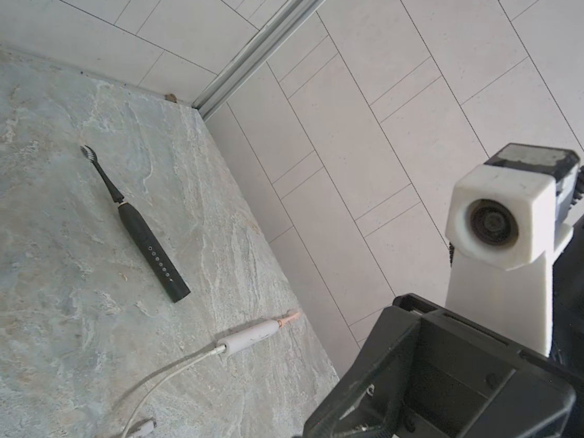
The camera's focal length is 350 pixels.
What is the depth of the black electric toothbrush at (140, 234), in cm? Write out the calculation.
Actual size ≈ 22.2 cm
Edges: (84, 146), (182, 298)
Size in pixels = √((182 - 84)² + (298 - 146)²) = 181 px
Distance from the camera = focal length × actual size / size in pixels = 350 × 22.2 / 181 = 42.9 cm
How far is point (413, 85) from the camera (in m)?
0.61
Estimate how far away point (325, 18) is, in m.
0.64
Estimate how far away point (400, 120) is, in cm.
62.9
